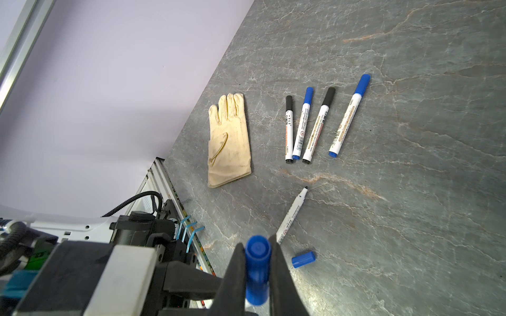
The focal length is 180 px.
If you slide a sheet of paper down over the printed photo from its top edge, which of the blue pen cap at (257, 250) or the cream fabric glove gets hidden first?
Answer: the cream fabric glove
If something moved straight from the lens to each object at the same pace, which trip, to the cream fabric glove or the blue pen cap at (257, 250), would be quicker?
Answer: the blue pen cap
In a depth map from this camera where larger values mean farther, would the blue pen cap at (257, 250) have a larger value than the cream fabric glove?
Answer: no
